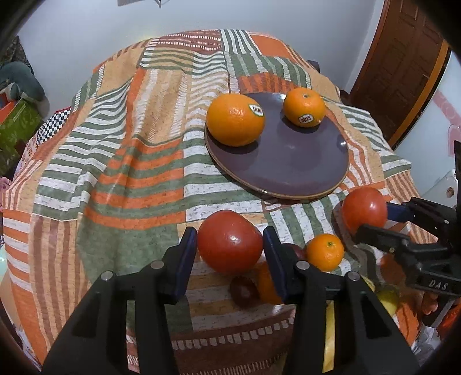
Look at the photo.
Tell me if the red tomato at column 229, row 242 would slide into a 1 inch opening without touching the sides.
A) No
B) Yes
A
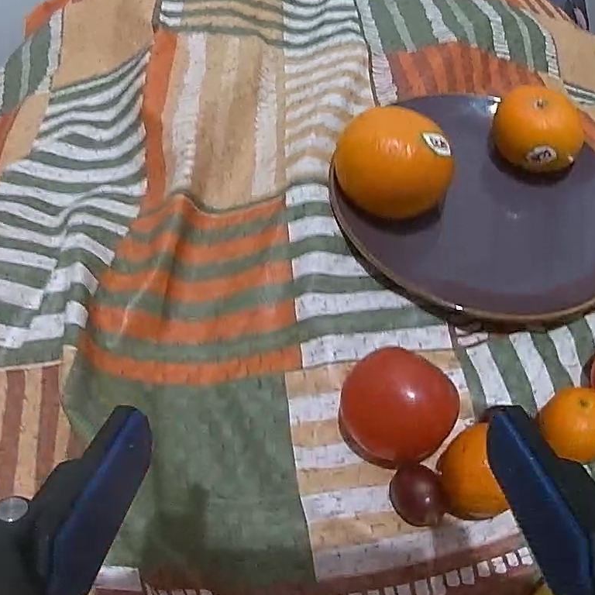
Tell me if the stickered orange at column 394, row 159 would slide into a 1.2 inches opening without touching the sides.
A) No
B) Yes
A
